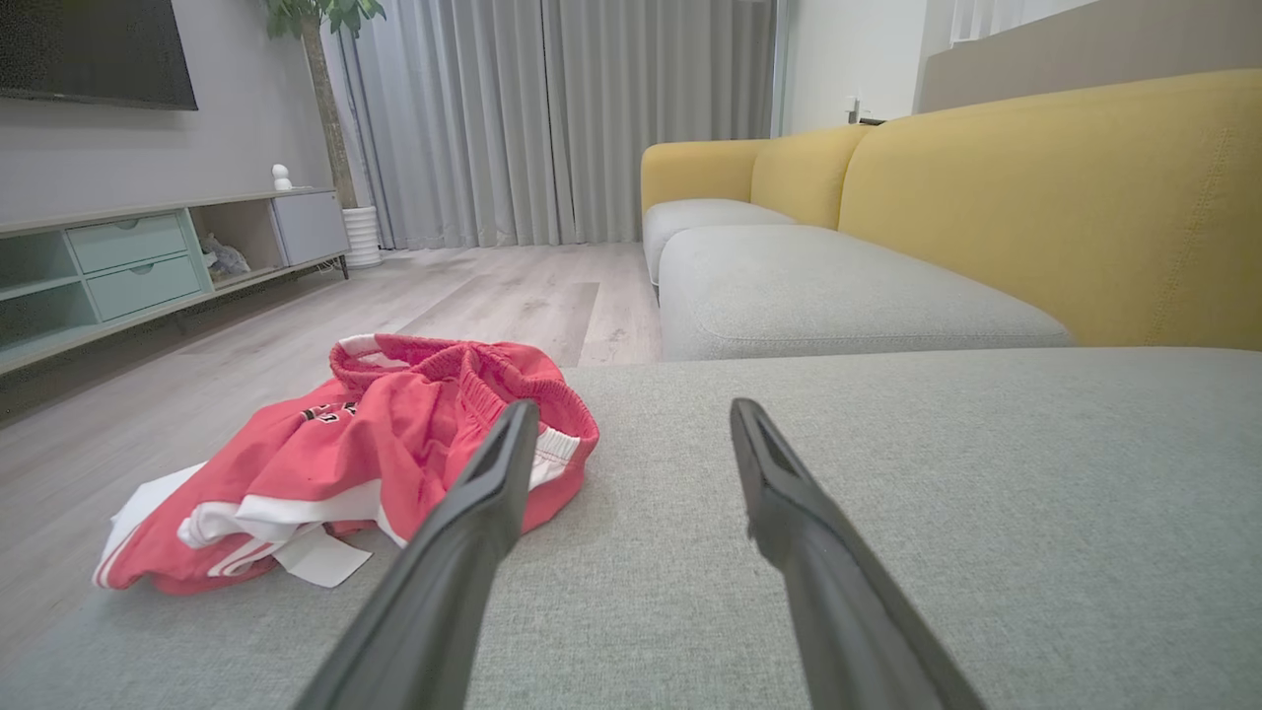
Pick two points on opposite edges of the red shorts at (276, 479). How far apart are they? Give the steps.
Actual size ~ 28.2 cm
Opposite edges: (111, 526), (578, 395)
Size in the image = sqrt((578 - 111)**2 + (526 - 395)**2) = 485 px
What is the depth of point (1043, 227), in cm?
79.7
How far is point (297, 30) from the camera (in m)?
2.65
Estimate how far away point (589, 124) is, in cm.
350.1
